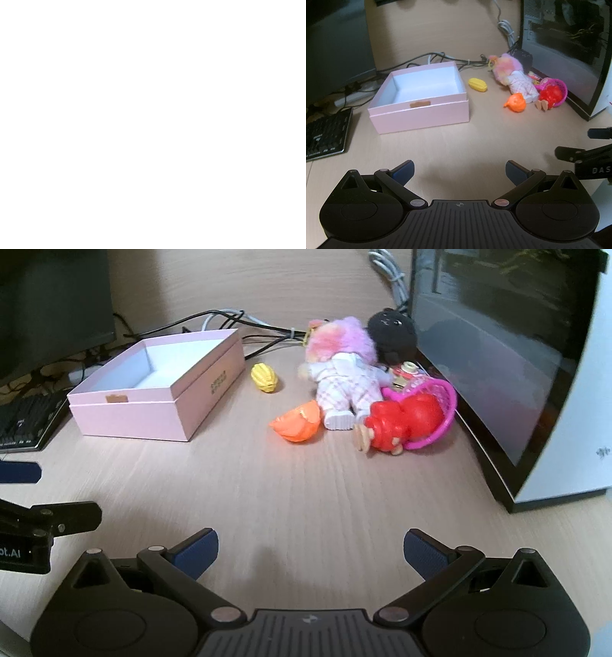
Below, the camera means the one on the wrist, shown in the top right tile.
With the gripper opened to 2.8 inches, will the yellow toy seen at (477,85) fit between the fingers? Format: JSON -> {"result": true}
Estimate the camera's range to the magenta basket seen at (561,87). (in inches) Format: JSON -> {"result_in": 11.9}
